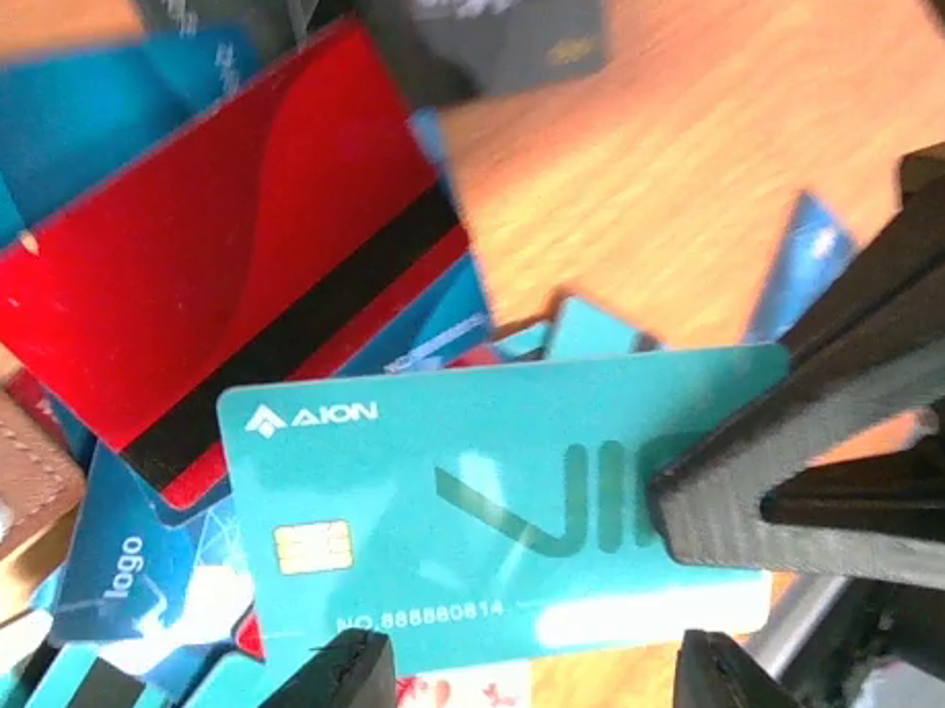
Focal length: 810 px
1. If this photo were printed and then turned round through a half circle, which side would the red card at (x=243, y=258) be on, right or left?
[A] right
[B] left
[A]
2. Scanning the photo from top to bottom, which of the red card at (x=243, y=258) or the teal credit card at (x=456, y=511) would you reach first?
[A] the red card
[B] the teal credit card
[A]
3. Sweeping your gaze from the left side of the picture, which of the red card at (x=243, y=258) or the teal credit card at (x=456, y=511) would you notice earlier?
[A] the red card
[B] the teal credit card
[A]
4. In top-left-origin pixel coordinates, would checking whether the y of the teal credit card at (x=456, y=511) exceeds the y of the red card at (x=243, y=258) return true?
[A] no
[B] yes
[B]
